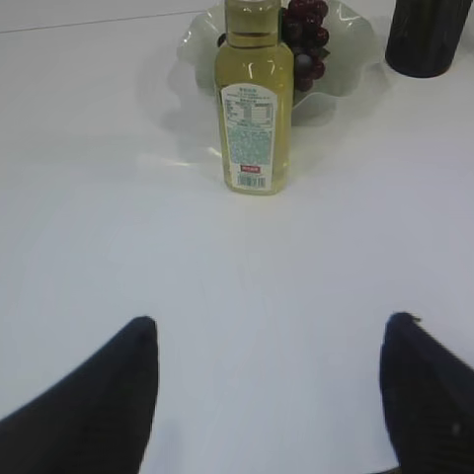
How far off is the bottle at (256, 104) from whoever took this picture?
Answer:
14.9 in.
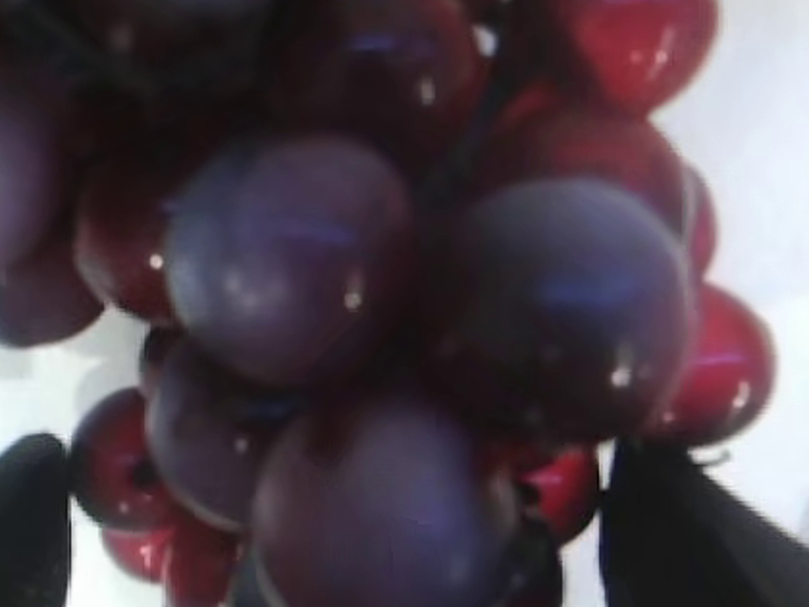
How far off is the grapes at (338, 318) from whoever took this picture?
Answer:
2.7 in.
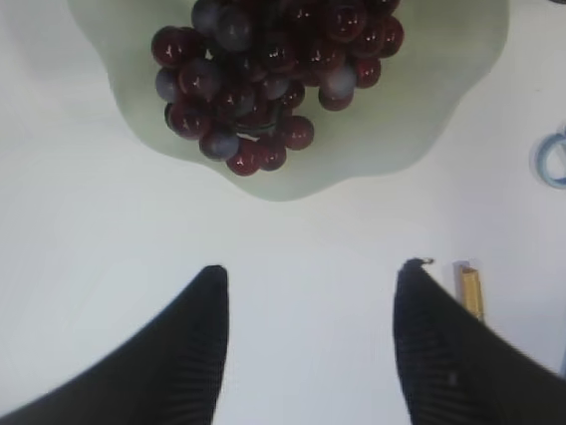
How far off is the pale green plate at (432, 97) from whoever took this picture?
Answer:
10.5 in.
